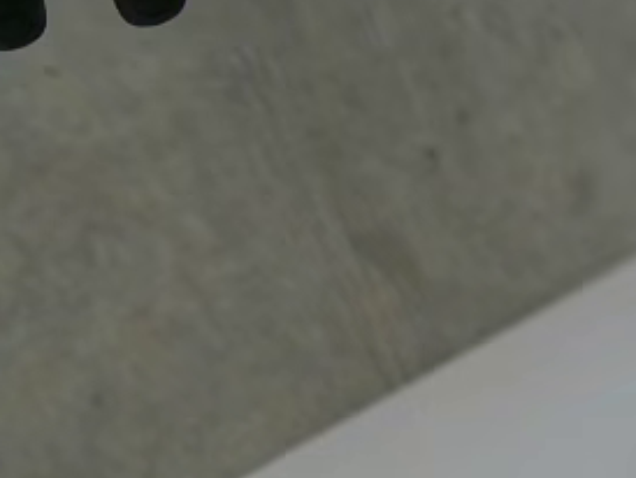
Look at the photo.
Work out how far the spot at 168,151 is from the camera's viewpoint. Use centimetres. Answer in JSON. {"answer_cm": 64.8}
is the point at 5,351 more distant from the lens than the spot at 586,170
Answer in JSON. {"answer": false}
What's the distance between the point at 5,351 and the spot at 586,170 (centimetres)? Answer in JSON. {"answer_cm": 47.4}
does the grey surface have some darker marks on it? yes, it has a few dark spots and faint streaks.
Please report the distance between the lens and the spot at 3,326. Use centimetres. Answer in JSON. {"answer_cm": 60.9}
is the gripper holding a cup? no, there's no cup in view.
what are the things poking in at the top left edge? two black gripper fingertips
